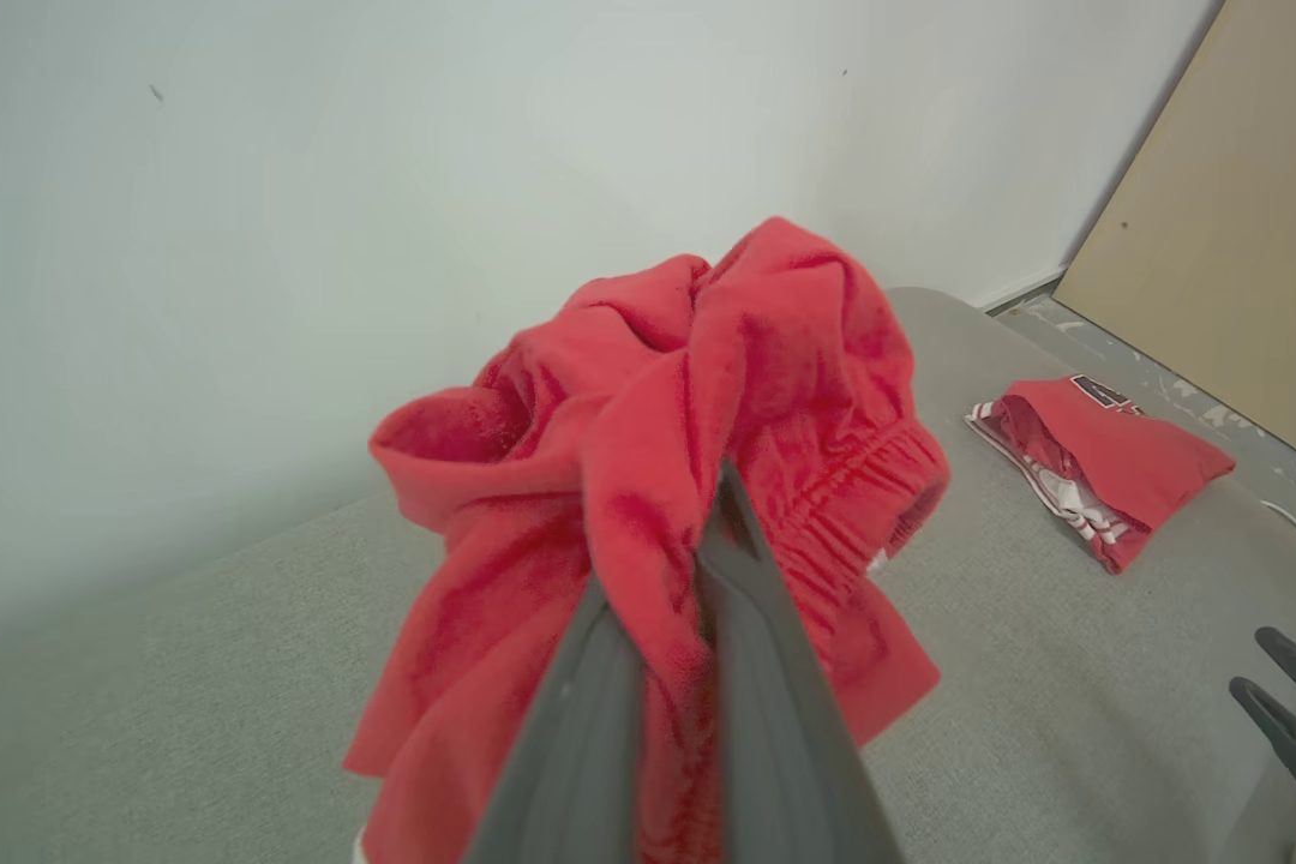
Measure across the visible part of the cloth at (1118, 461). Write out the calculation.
Physical span ≈ 14.9 cm
Endpoints: (1042, 380), (1169, 515)
Span in pixels = √((1169 − 1042)² + (515 − 380)²) = 185 px
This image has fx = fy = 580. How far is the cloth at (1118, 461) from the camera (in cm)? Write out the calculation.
Depth = focal length × physical span / span in pixels = 580 × 14.9 / 185 = 46.7 cm
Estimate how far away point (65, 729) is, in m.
0.328
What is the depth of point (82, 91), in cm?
29.0
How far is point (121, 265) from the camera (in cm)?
34.2
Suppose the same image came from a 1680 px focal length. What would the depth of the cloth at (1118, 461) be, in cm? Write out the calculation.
Depth = focal length × physical span / span in pixels = 1680 × 14.9 / 185 = 135.3 cm
